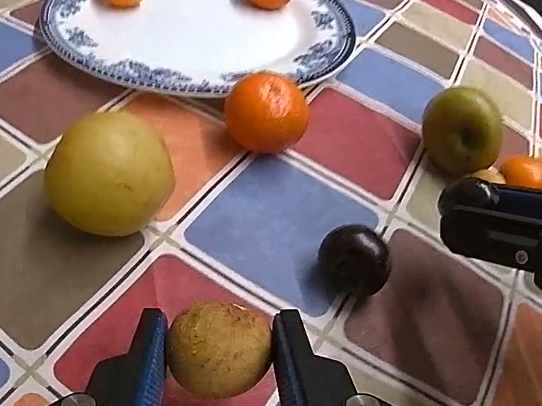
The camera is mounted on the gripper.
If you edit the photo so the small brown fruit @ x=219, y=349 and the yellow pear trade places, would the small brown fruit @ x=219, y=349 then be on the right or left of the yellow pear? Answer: Left
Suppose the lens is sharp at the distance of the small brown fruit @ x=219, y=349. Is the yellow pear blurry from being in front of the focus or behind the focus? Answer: Behind the focus
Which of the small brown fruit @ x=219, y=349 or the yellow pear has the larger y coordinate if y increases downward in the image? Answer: The small brown fruit
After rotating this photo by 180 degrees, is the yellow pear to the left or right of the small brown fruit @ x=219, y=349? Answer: Right
